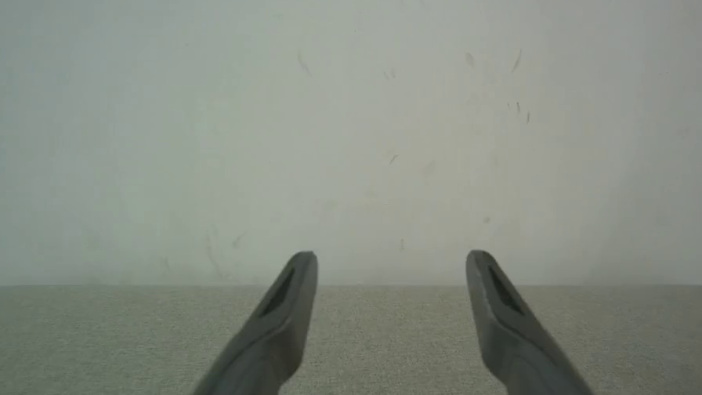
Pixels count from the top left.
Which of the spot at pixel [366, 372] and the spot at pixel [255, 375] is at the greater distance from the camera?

the spot at pixel [366, 372]

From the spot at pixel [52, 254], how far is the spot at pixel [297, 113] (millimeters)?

approx. 373 mm

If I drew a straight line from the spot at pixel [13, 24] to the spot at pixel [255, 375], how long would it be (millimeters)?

approx. 544 mm

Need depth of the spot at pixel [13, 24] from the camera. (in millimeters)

approx. 440 mm

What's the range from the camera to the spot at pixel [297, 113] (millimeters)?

approx. 487 mm

